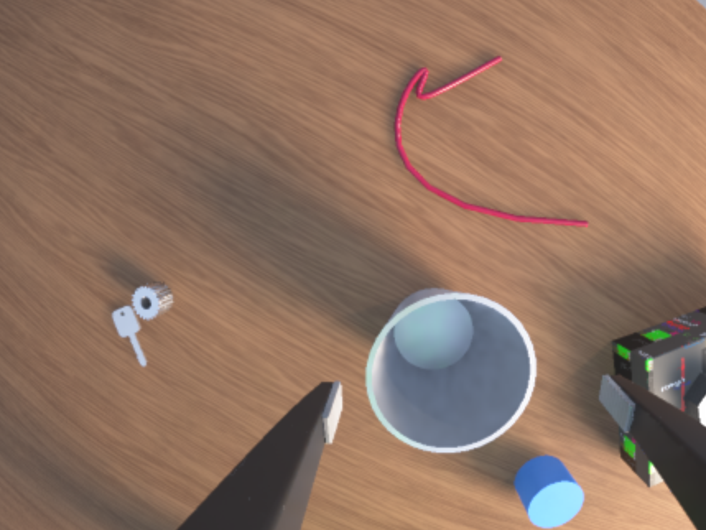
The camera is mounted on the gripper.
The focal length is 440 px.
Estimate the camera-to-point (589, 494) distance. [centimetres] 32.0 cm
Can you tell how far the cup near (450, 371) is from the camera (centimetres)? 30.4 cm
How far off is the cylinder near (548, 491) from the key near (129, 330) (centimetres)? 34.9 cm
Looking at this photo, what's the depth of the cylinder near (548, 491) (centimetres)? 27.9 cm
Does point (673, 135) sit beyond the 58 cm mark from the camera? no
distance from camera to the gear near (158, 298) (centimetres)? 30.0 cm
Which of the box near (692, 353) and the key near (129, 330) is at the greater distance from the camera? the key
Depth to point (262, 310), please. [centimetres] 32.0 cm
